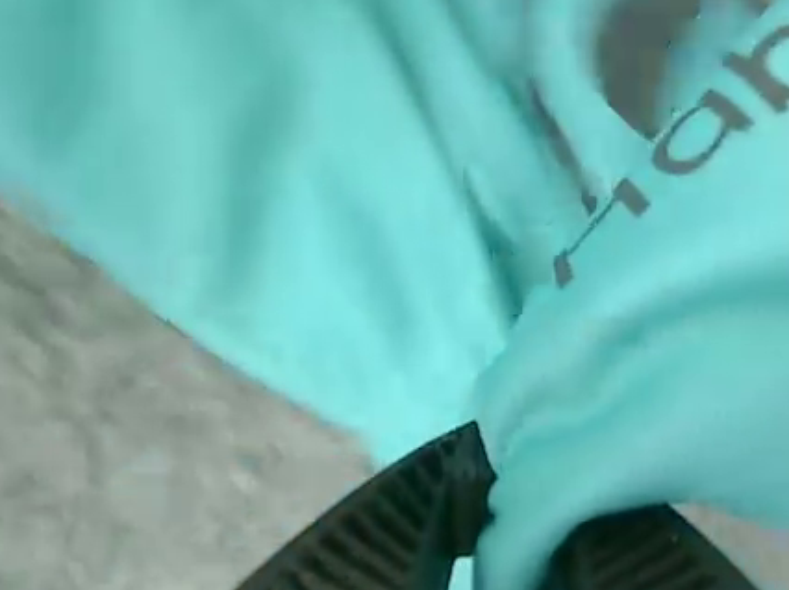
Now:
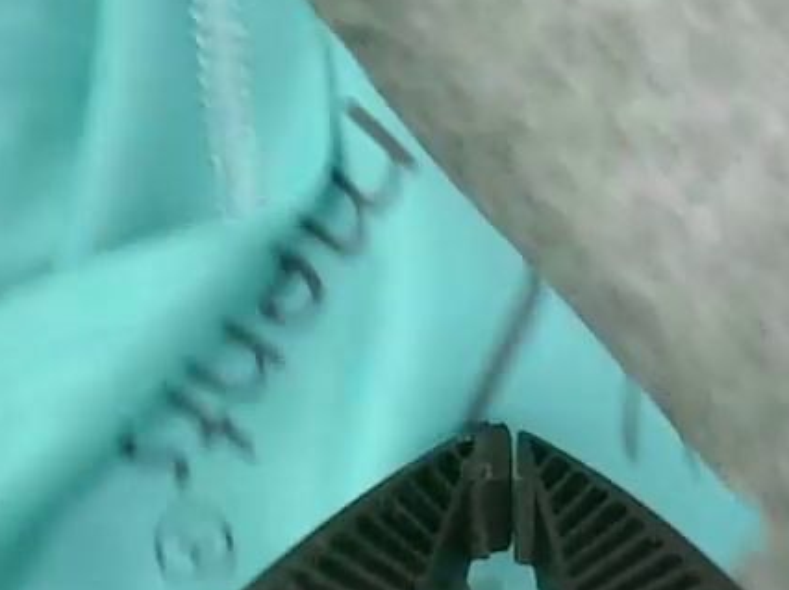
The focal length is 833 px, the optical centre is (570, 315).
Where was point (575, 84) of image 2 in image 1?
out of view
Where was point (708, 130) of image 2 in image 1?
out of view
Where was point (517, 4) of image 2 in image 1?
out of view
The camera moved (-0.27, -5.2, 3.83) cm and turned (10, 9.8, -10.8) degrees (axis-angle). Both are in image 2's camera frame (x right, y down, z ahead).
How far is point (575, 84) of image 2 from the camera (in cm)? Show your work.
In image 1: out of view, so can't triangulate
Depth ≈ 14.4 cm
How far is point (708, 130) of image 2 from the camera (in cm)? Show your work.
In image 1: out of view, so can't triangulate
Depth ≈ 14.8 cm
